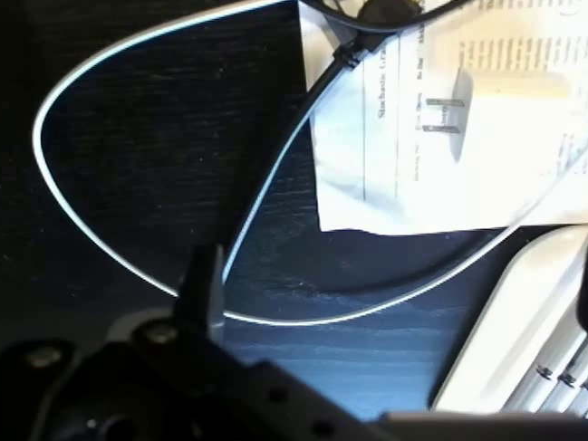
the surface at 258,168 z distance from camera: 0.329 m
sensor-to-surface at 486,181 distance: 0.330 m
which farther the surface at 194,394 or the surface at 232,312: the surface at 232,312
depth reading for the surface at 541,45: 0.300 m
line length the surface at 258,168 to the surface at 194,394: 0.238 m
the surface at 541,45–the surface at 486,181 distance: 0.069 m
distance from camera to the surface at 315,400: 0.091 m
